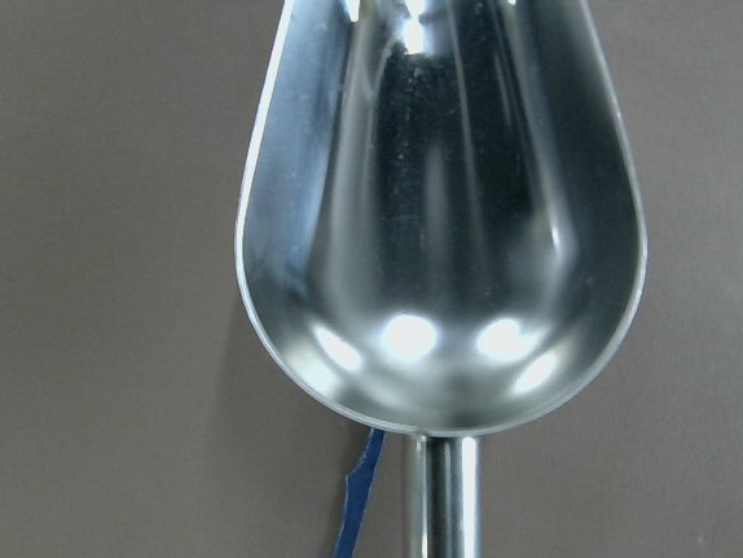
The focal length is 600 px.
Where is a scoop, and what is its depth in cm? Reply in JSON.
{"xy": [442, 246], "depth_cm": 12.9}
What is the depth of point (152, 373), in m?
0.221
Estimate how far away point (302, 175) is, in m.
0.130
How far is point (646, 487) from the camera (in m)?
0.214
